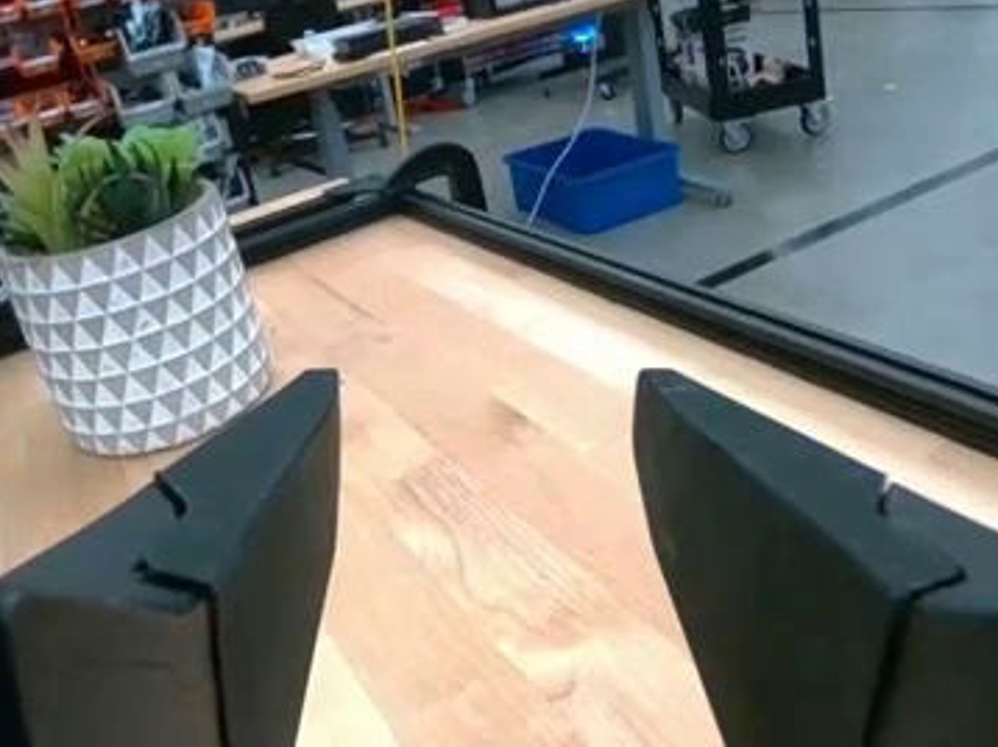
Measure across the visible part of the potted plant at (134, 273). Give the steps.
Physical span ~ 12.2 cm
Edge pixels: (17, 320), (229, 235)
Span in pixels = sqrt((229 - 17)**2 + (320 - 235)**2) = 228 px
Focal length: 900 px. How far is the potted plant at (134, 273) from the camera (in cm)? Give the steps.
Depth = focal length * physical span / span in pixels = 900 * 12.2 / 228 = 48.2 cm
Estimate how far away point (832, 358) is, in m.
0.42
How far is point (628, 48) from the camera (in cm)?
295.1
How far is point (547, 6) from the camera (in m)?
2.59
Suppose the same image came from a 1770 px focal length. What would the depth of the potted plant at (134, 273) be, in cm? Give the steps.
Depth = focal length * physical span / span in pixels = 1770 * 12.2 / 228 = 94.7 cm
